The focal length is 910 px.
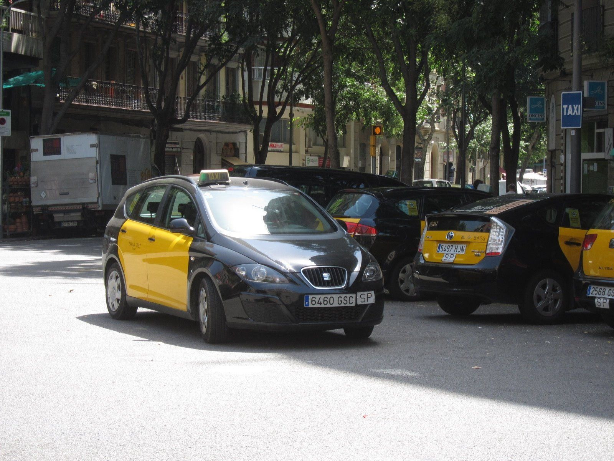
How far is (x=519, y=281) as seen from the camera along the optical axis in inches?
403

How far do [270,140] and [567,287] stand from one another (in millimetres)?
45883

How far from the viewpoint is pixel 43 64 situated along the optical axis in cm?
3616

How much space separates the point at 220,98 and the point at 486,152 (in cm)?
3319

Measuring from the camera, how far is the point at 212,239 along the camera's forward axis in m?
8.53

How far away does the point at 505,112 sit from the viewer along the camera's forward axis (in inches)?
1009

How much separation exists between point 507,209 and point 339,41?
76.2 feet

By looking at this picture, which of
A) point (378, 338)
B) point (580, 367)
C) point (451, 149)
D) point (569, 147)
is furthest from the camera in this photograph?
point (451, 149)

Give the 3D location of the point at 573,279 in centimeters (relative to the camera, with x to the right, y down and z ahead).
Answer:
(285, 53, 973)

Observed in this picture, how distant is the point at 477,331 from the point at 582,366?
86.2 inches

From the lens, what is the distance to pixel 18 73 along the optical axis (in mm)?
35000

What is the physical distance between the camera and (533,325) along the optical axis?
10.4 metres

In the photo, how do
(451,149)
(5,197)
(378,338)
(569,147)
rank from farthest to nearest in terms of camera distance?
(451,149), (5,197), (569,147), (378,338)

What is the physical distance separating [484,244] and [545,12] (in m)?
19.5

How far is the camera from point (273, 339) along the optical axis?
8.90 meters

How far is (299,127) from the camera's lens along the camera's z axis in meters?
56.4

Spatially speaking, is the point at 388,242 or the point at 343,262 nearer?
the point at 343,262

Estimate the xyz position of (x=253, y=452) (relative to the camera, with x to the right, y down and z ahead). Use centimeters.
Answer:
(-29, 120, 493)

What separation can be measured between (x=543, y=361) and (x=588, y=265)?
2.03m

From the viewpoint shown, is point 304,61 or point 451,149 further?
point 451,149

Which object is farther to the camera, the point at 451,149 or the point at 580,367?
the point at 451,149

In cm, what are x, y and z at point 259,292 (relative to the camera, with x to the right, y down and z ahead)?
(-42, 54, 797)

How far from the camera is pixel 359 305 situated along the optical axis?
8.33m
